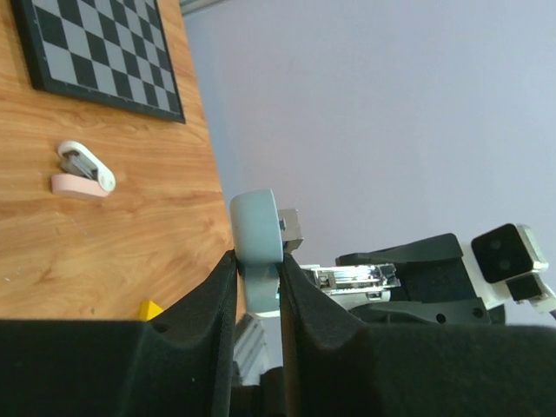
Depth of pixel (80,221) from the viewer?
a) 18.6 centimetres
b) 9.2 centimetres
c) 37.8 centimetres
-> c) 37.8 centimetres
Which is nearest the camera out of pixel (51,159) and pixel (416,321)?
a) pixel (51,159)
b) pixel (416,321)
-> b) pixel (416,321)
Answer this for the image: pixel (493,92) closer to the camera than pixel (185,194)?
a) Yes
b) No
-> b) No
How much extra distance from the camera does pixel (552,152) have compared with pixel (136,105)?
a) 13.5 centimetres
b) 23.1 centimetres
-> b) 23.1 centimetres
